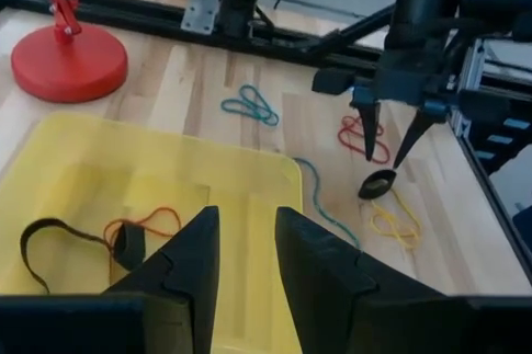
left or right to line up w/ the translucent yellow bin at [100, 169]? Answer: Left, I think.
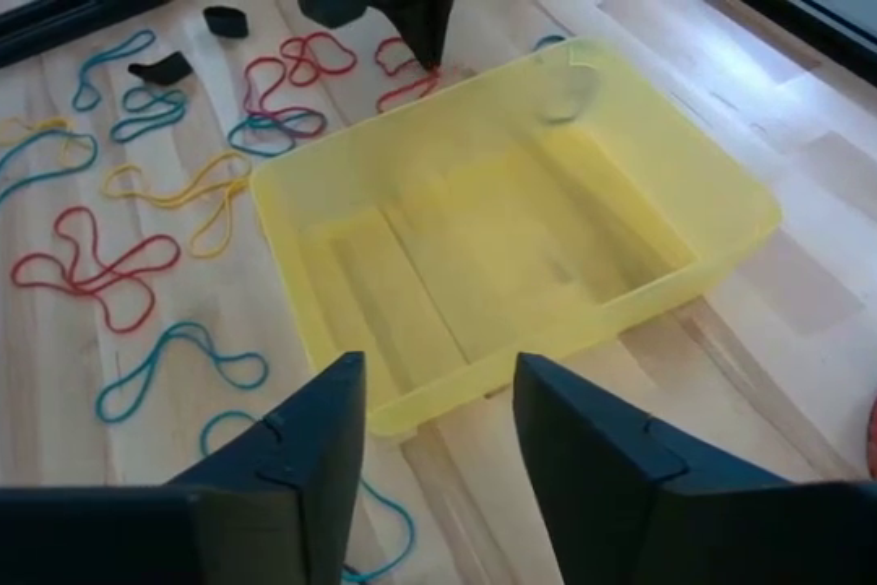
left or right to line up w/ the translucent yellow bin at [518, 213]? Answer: Right, I think.
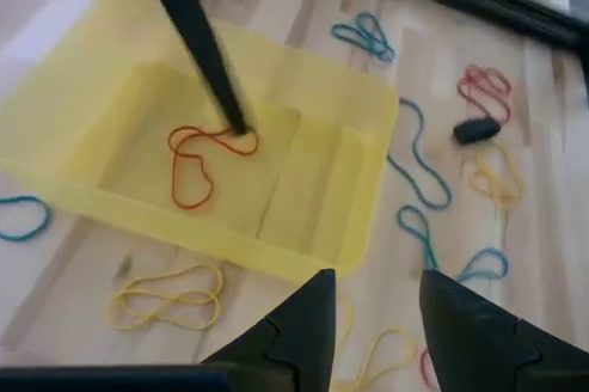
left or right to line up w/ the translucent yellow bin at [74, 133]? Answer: Left, I think.
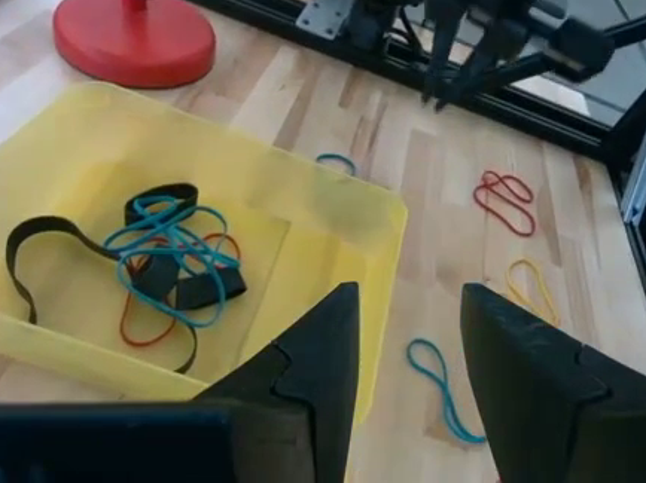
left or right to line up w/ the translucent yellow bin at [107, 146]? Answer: Left, I think.
